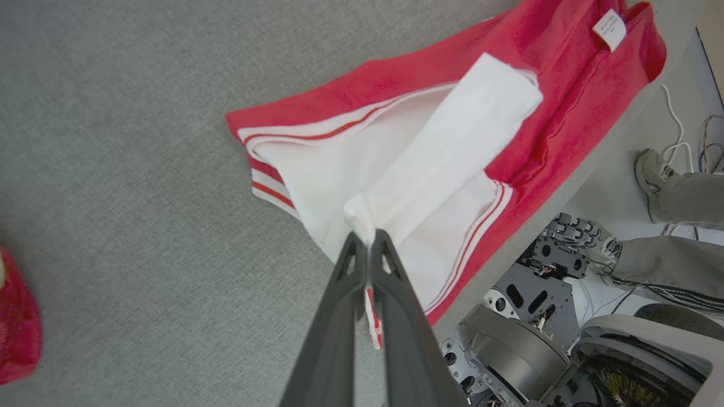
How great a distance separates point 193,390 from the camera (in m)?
0.17

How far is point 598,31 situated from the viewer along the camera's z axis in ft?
0.79

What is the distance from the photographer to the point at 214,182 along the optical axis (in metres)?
0.17

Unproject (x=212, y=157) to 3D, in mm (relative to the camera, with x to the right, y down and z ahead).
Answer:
(-90, -35, 164)

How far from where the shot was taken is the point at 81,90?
0.14 m

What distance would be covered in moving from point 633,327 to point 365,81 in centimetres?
32.0

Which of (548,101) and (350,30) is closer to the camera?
(350,30)

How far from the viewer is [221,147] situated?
0.17 meters

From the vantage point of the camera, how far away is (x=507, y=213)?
0.757ft

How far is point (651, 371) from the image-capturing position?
217 millimetres

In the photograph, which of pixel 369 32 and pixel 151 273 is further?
pixel 369 32

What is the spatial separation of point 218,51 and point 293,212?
10.7cm

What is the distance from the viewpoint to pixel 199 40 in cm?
16.0

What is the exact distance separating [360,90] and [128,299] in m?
0.19

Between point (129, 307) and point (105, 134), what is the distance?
10.0 cm

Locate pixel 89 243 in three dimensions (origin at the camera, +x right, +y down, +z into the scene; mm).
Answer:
(-153, 15, 148)

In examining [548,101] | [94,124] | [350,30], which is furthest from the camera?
[548,101]

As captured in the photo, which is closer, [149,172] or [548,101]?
[149,172]

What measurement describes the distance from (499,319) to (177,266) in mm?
397

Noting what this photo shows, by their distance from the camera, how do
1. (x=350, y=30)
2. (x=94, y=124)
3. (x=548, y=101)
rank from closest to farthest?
(x=94, y=124) → (x=350, y=30) → (x=548, y=101)

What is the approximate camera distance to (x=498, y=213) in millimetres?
226

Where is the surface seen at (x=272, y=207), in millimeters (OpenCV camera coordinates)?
(-58, -6, 177)

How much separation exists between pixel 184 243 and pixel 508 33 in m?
0.27
